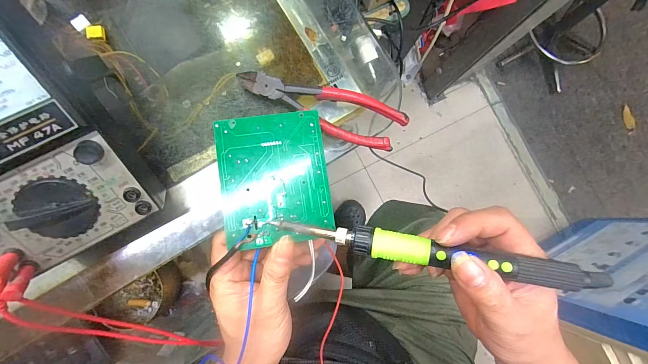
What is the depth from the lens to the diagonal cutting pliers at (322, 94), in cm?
27.8
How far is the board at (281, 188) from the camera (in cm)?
26.3
